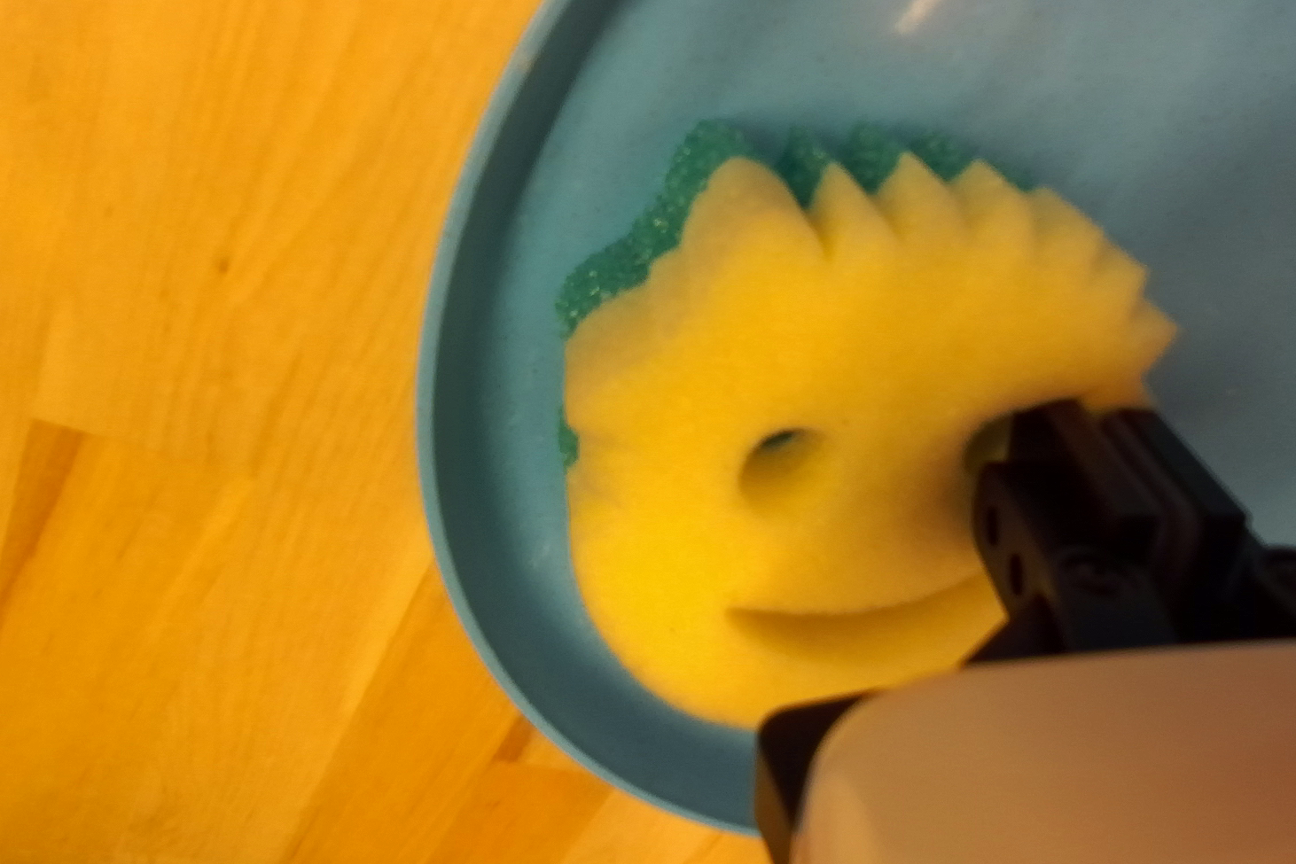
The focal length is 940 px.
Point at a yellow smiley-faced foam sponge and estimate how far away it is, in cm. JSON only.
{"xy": [860, 300], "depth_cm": 12.9}
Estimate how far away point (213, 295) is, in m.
0.15
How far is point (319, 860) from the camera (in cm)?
23.8
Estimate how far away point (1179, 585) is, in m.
0.12
